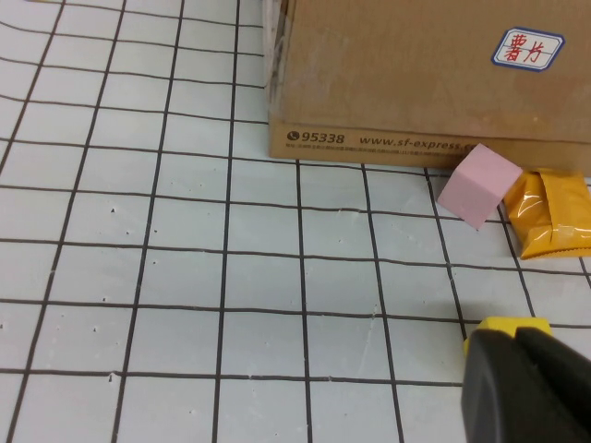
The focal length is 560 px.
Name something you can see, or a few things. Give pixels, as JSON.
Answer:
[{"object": "yellow cube", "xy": [512, 325]}]

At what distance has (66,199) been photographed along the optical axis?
1.168 ft

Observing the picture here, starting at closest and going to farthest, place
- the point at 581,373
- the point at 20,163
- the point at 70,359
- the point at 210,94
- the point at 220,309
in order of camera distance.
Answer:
the point at 581,373 → the point at 70,359 → the point at 220,309 → the point at 20,163 → the point at 210,94

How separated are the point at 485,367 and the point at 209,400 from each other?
21.8 centimetres

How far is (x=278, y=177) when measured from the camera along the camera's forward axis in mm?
392

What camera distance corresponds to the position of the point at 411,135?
38.3 centimetres

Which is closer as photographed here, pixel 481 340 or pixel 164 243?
pixel 481 340

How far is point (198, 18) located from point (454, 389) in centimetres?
36.9

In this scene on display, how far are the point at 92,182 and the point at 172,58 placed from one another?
14.2cm

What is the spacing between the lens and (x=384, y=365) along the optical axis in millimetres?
317

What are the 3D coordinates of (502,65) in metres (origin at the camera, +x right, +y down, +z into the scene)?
(0.125, -0.097, 0.334)

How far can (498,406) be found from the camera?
8.6 centimetres

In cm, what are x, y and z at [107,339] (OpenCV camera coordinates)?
(-10.0, 6.0, 30.5)

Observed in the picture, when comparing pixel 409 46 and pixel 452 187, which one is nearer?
pixel 409 46

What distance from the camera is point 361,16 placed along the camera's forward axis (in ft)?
0.992

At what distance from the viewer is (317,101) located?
35.2 cm

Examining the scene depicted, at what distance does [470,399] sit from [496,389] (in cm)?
2.2

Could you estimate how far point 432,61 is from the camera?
329 mm
